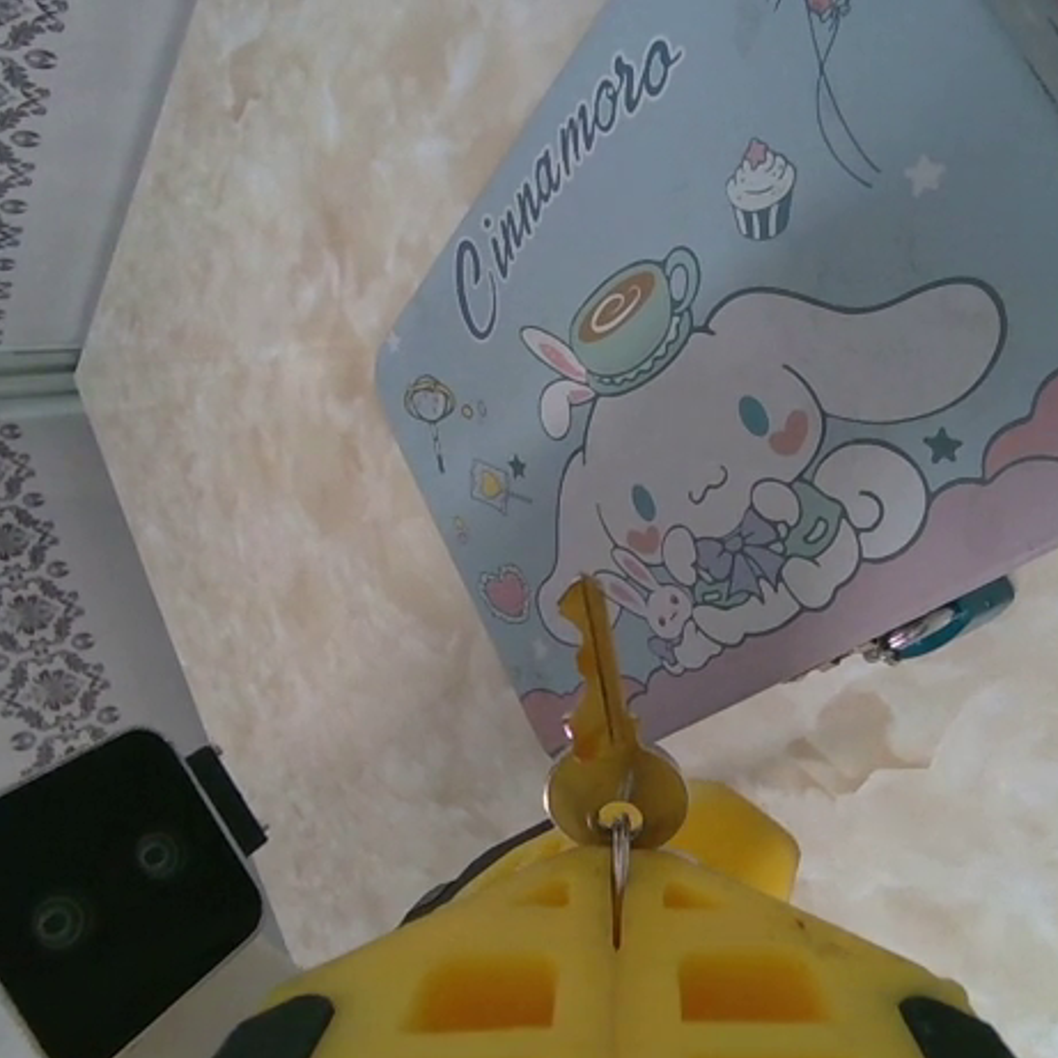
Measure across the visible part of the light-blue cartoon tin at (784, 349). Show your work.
True size ~ 14.7 cm
Opposite edges: (579, 51), (975, 625)
Size in the image = sqrt((975 - 579)**2 + (625 - 51)**2) = 697 px
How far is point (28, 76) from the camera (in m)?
0.484
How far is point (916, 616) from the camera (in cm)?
15.5
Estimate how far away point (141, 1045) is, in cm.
13.0
